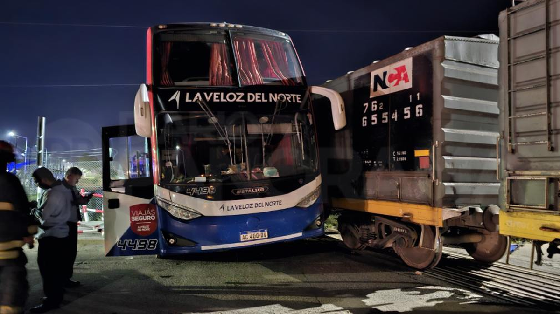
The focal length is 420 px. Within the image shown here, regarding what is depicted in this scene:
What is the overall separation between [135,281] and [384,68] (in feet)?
17.1

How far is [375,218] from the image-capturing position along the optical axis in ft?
24.1

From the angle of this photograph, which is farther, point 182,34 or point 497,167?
point 182,34

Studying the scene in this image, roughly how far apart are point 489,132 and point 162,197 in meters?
5.01

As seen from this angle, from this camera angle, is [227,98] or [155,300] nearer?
[155,300]

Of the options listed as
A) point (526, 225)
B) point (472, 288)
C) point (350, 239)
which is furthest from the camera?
point (350, 239)

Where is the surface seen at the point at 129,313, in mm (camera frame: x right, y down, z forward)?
(-1750, 1826, 4844)

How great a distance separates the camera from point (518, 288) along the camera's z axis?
5582 millimetres

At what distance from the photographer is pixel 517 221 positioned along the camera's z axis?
4.73m

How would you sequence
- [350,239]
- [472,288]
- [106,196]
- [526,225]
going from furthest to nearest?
[350,239]
[106,196]
[472,288]
[526,225]

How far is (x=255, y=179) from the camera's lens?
6.45 metres

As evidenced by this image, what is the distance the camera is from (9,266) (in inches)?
129

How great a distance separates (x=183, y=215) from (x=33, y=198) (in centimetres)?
1329

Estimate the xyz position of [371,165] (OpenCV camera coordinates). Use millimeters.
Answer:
(1587, 142, 7223)

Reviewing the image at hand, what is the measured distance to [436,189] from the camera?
231 inches

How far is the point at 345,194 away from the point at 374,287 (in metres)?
2.40

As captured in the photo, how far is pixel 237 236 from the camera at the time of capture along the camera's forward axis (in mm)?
6195

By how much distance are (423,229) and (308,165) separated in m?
2.05

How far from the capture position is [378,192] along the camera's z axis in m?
7.02

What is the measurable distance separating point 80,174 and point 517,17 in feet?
19.8

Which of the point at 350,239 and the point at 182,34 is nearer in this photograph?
the point at 182,34

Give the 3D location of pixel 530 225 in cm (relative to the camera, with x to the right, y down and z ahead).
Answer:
(276, 76, 459)

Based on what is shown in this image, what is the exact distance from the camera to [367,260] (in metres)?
7.46
